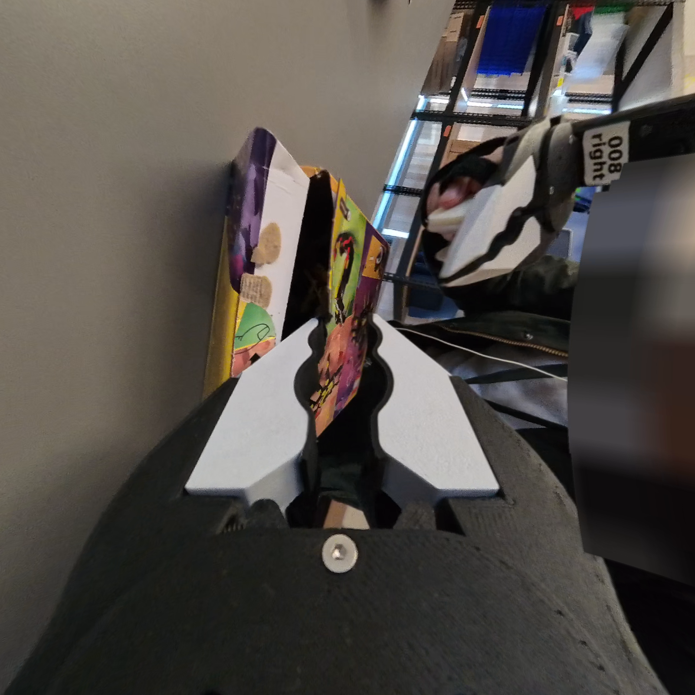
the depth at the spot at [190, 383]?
The spot at [190, 383] has a depth from the camera of 13.6 centimetres.
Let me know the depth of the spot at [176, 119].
Seen from the camera, the spot at [176, 119] lies at a depth of 9.8 centimetres.
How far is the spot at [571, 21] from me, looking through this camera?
In this image, the depth of the spot at [571, 21] is roughly 206.9 centimetres.
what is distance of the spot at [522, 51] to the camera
The spot at [522, 51] has a depth from the camera of 238.0 centimetres.
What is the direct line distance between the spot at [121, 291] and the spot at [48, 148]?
The segment joining the spot at [121, 291] and the spot at [48, 148] has a length of 3.8 centimetres.
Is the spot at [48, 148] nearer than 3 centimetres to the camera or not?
no
